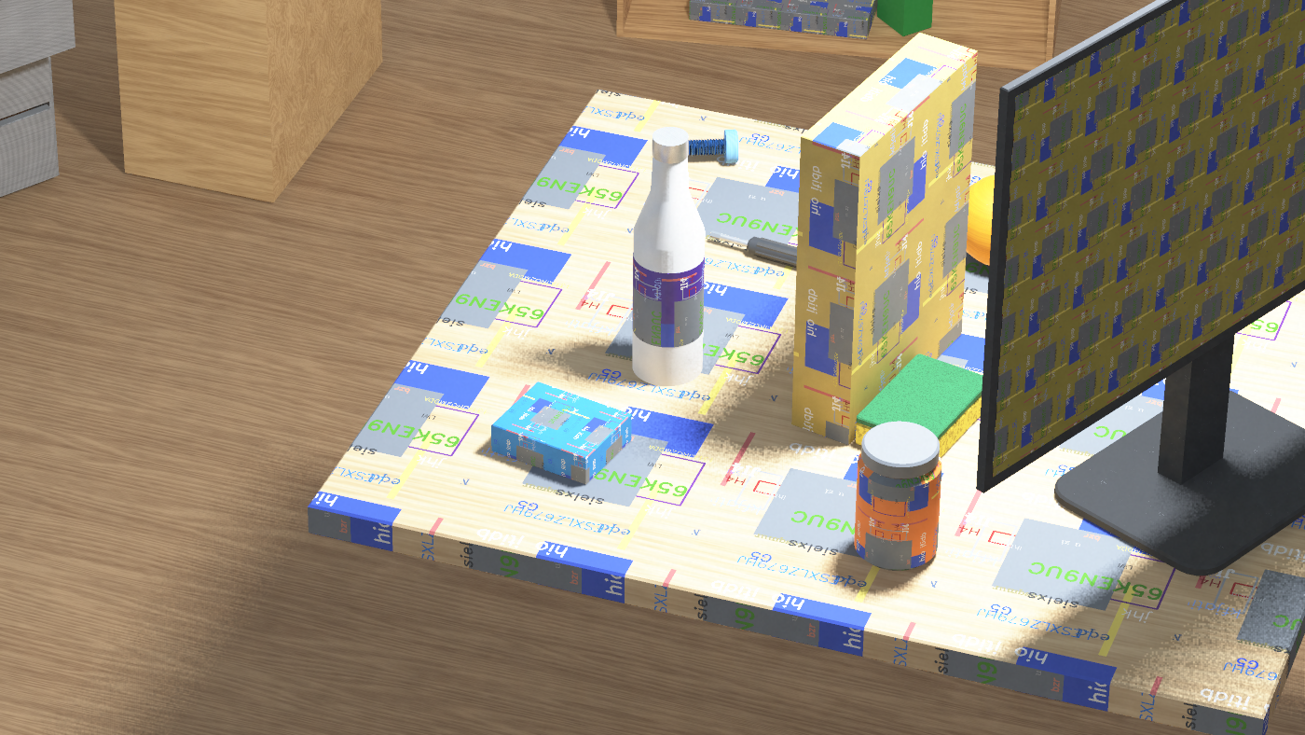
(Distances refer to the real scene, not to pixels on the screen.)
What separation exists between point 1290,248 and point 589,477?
0.602m

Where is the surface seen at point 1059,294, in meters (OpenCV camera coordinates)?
(0.311, -0.056, 3.660)

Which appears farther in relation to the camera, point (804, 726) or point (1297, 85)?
point (804, 726)

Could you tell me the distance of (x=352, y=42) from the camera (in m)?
5.741

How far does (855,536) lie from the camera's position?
3.868 meters

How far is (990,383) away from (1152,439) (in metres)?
0.388

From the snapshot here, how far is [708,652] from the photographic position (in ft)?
16.122

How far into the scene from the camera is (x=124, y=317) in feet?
17.727

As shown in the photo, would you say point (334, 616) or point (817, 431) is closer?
point (817, 431)

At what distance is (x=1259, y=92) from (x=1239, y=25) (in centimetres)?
8.3

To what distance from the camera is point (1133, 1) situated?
5.999m

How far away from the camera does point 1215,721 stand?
372.8 centimetres

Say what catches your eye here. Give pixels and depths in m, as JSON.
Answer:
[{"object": "box", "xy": [561, 433], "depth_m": 3.963}, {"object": "monitor", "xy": [1151, 271], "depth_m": 3.746}]

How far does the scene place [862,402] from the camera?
3996mm

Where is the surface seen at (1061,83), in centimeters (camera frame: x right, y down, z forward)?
(30.2, -21.0, 354.0)

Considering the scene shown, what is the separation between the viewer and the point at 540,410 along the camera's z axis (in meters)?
3.989

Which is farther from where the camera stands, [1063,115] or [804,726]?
[804,726]

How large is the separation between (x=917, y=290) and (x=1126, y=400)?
284 millimetres
